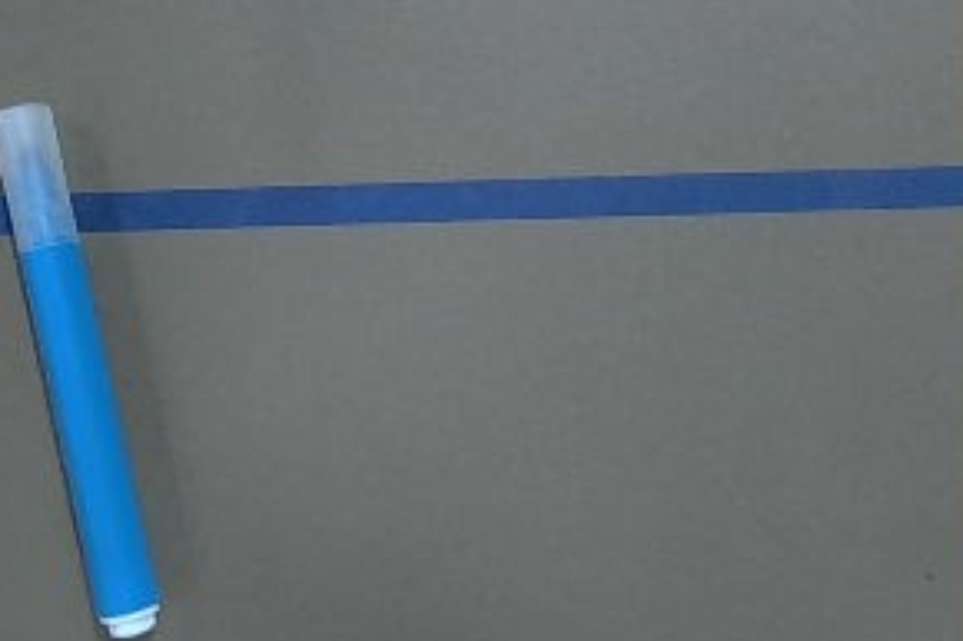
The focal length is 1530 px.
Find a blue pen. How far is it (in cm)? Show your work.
Location: (28, 154)
Edges: (17, 106), (134, 635)
Size in pixels = √((134 - 17)² + (635 - 106)²) = 542 px
Actual size ≈ 13.3 cm
Depth = focal length · actual size / size in pixels = 1530 · 13.3 / 542 = 37.5 cm
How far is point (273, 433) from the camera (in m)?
0.386
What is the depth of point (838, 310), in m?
0.377
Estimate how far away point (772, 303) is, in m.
0.378
